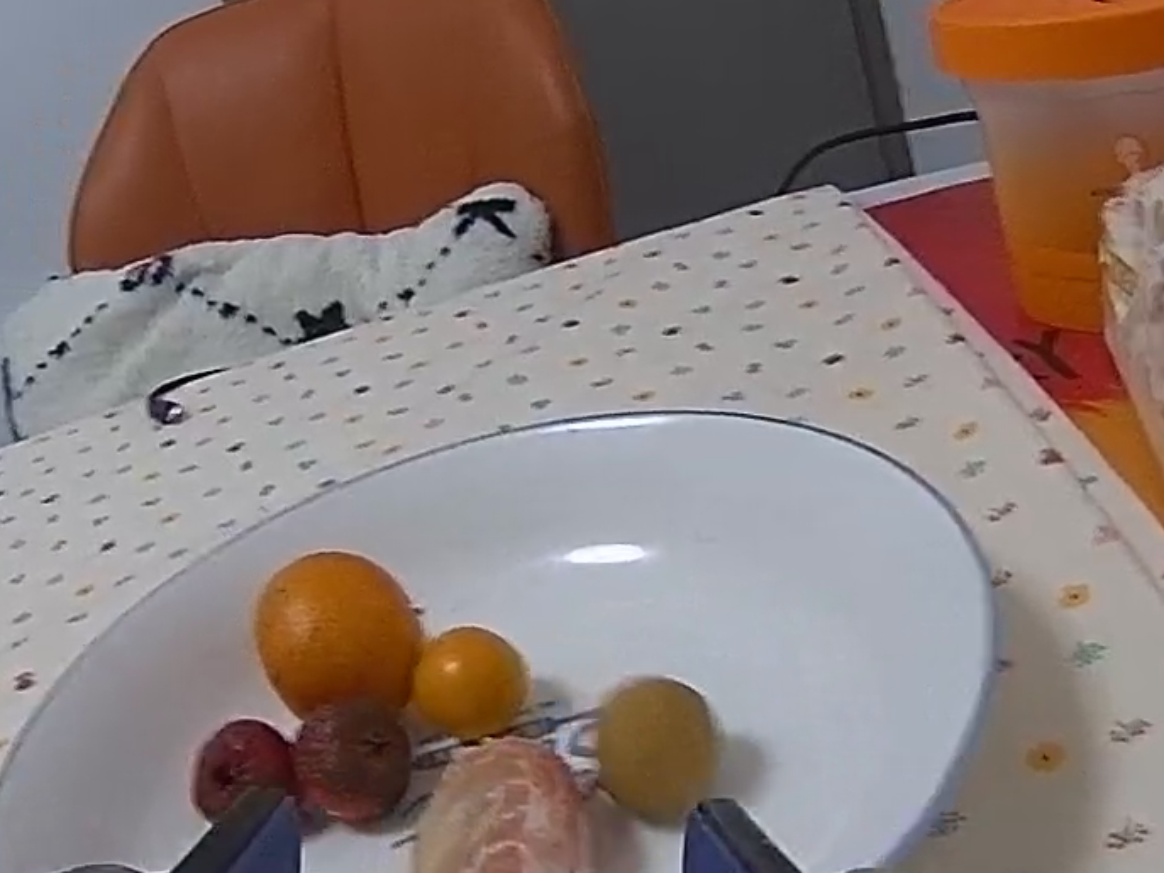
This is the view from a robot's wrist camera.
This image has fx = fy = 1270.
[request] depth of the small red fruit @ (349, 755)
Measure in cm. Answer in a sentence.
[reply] The estimated depth of the small red fruit @ (349, 755) from the camera is 25.5 centimeters.
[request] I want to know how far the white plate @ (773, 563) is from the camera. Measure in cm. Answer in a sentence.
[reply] In camera coordinates, the white plate @ (773, 563) has a depth of 28.0 centimeters.
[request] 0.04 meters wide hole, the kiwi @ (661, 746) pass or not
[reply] Yes
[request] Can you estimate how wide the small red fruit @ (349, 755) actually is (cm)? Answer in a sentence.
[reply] Side to side, the width of the small red fruit @ (349, 755) is about 2.4 centimeters.
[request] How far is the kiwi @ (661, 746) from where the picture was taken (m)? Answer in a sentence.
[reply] Along the camera's viewing axis, the kiwi @ (661, 746) is 0.233 meters out.
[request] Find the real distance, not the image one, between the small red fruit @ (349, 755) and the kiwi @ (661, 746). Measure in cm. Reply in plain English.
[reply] Straight-line distance, the small red fruit @ (349, 755) to the kiwi @ (661, 746): 6.5 centimeters.
